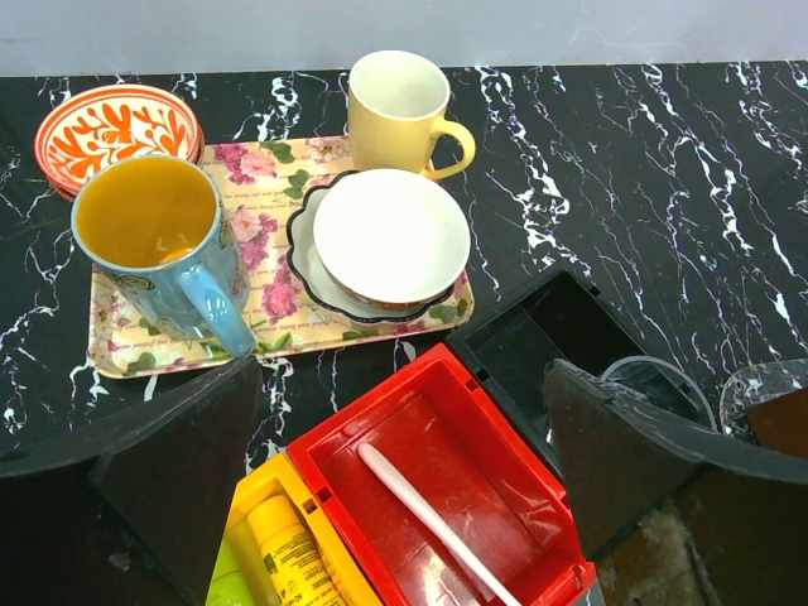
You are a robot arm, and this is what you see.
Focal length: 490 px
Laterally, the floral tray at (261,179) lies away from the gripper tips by 13.4 centimetres to the left.
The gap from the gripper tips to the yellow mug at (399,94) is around 33.5 centimetres.
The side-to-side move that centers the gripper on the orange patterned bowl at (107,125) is 24.8 centimetres to the left.
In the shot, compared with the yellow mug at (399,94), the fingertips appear lower.
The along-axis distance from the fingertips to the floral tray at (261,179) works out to 30.3 centimetres.
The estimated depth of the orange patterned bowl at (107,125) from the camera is 40.6 centimetres.
